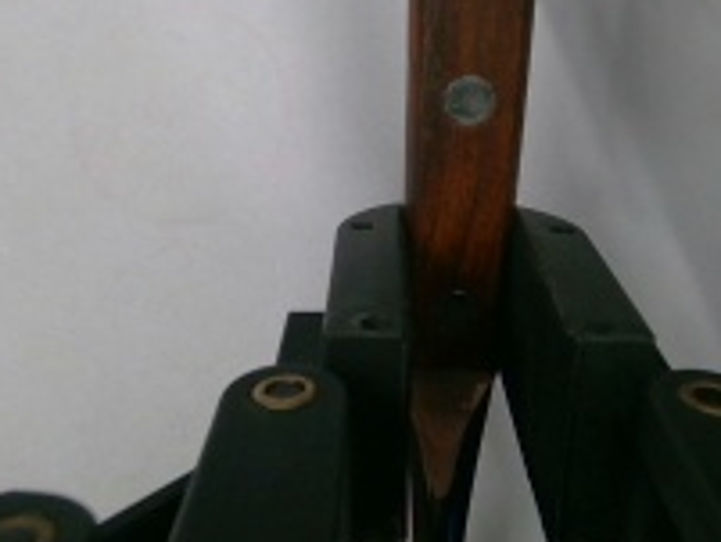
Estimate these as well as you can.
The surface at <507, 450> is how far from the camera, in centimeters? Looks like 12.5 centimeters.
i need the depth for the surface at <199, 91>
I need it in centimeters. About 13.4 centimeters.
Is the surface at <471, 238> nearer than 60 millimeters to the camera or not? no
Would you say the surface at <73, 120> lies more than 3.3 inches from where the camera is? yes
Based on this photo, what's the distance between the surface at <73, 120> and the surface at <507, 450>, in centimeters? Somewhere around 9.2 centimeters.
